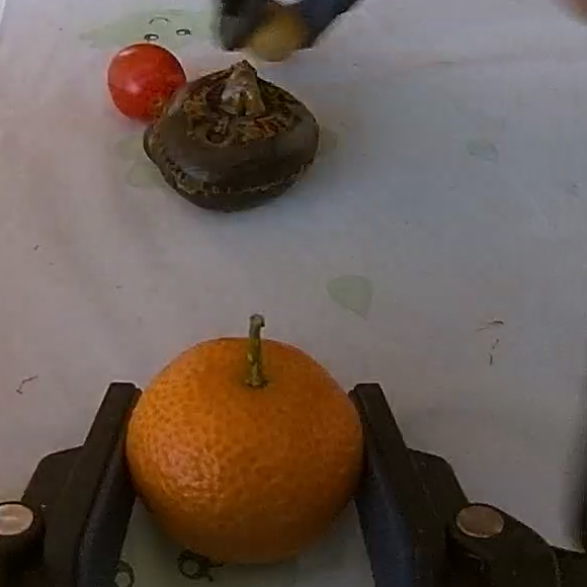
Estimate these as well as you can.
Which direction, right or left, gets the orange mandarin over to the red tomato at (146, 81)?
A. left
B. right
A. left
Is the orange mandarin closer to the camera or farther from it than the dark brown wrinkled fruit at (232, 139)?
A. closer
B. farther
A. closer
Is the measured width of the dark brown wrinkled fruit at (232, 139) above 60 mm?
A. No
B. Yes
A. No
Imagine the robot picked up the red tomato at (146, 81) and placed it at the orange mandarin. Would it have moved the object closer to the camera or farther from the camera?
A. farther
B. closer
B. closer
